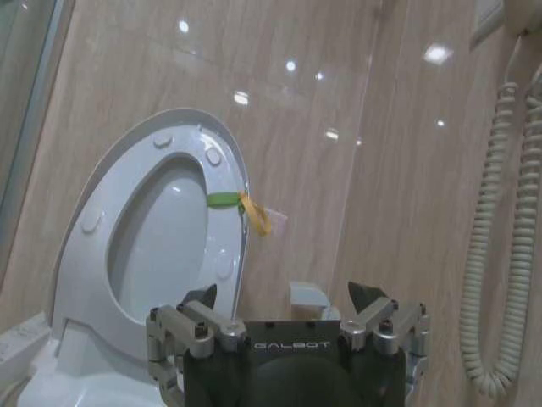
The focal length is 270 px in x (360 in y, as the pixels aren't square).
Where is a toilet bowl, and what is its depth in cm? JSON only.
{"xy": [146, 242], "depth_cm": 64.0}
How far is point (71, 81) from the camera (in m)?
0.928
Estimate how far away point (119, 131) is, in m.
0.924
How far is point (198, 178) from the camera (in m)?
0.681
